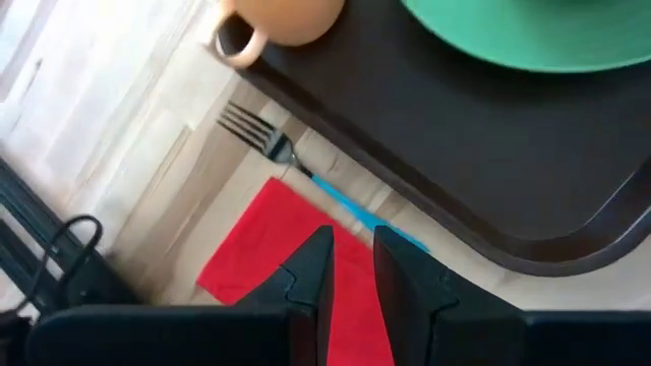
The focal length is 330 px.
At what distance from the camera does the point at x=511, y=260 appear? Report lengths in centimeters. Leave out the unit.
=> 23.5
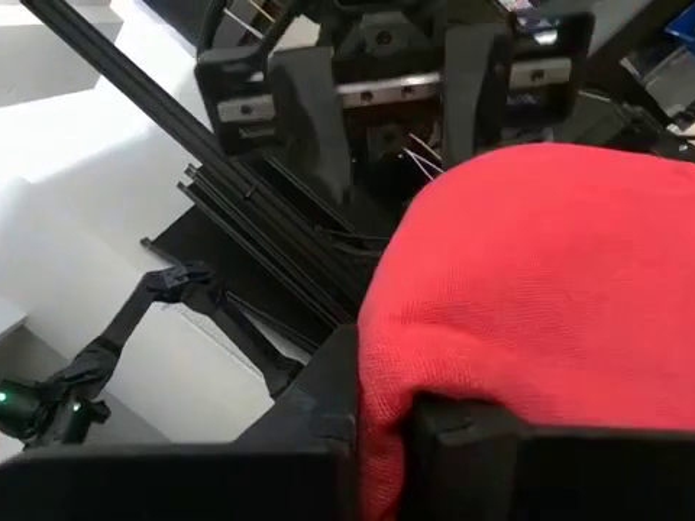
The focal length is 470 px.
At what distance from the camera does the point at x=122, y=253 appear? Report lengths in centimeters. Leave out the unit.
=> 318.1
